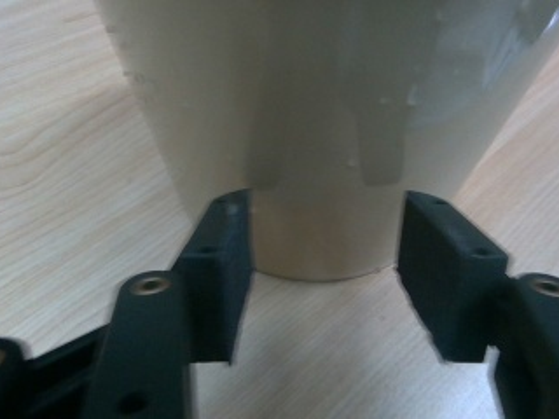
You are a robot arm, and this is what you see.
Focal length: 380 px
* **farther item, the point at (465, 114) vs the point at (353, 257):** the point at (353, 257)
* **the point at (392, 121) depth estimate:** 9.8 cm
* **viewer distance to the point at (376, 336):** 14.4 cm
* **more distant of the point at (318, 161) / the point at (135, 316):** the point at (318, 161)
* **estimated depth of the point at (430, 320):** 8.5 cm
